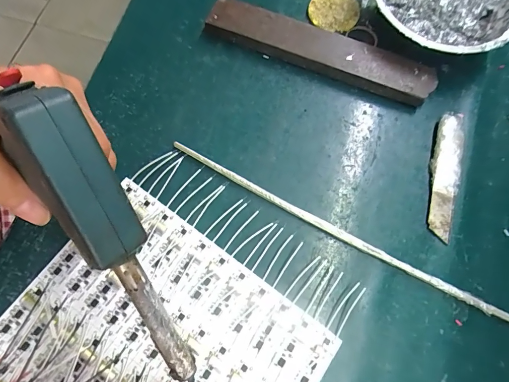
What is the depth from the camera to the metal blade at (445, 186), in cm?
26.3
